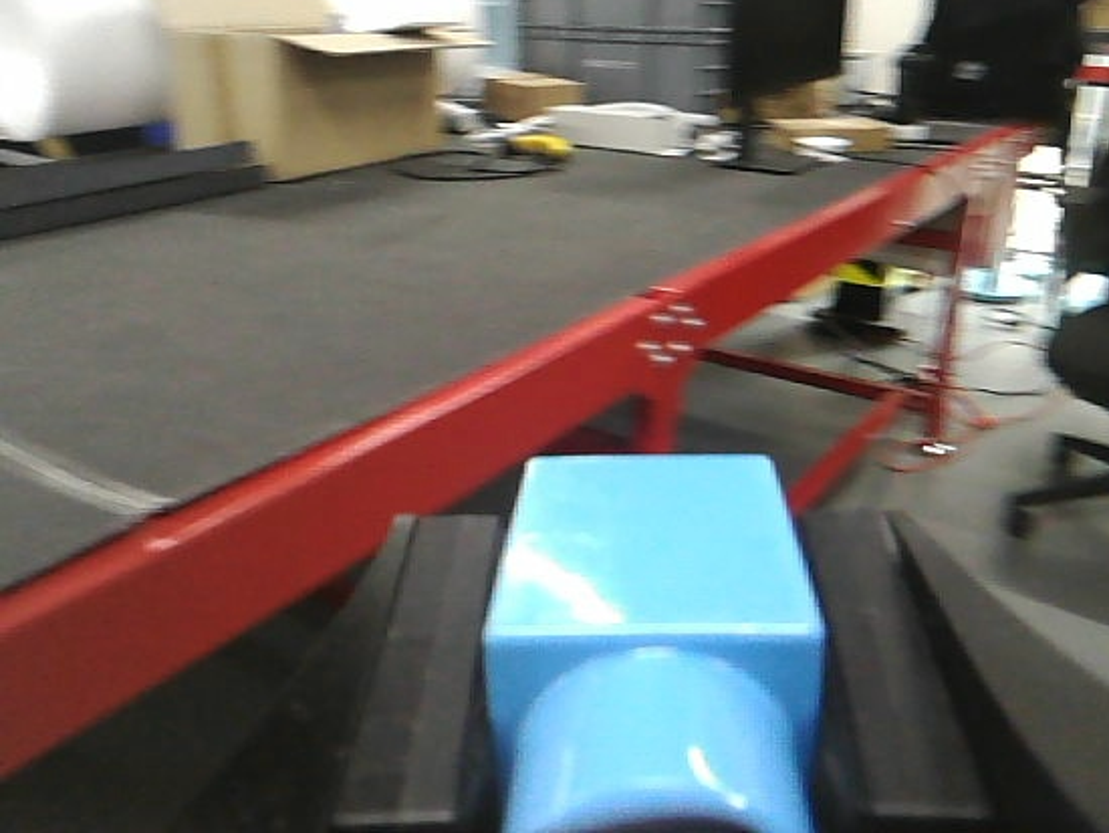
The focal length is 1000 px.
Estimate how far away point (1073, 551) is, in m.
1.985
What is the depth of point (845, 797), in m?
0.084
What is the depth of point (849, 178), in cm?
181.6
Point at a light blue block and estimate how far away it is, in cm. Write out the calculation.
Pixel: (656, 630)
Edge pixels: (484, 644), (823, 644)
Span in the image = 823 − 484 = 339 px
Physical span ≈ 3.1 cm
Distance from the camera = focal length × physical span ÷ span in the image = 1000 × 3.1 ÷ 339 = 9.1 cm
